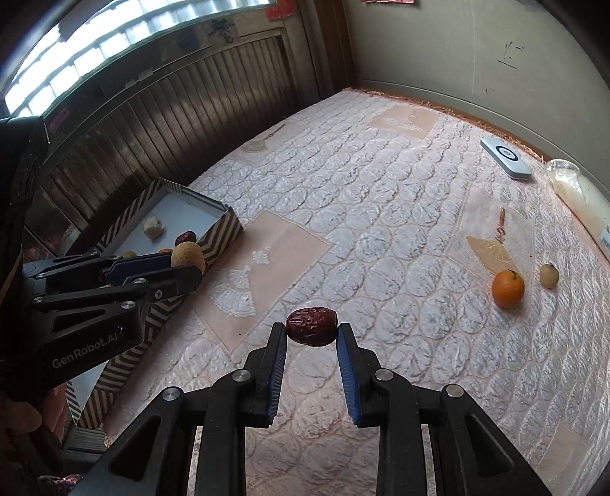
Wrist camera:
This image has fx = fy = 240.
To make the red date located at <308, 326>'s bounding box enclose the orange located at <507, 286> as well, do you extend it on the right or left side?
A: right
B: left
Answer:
A: right
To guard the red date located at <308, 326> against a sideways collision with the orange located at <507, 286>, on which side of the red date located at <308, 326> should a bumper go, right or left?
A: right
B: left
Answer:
A: right
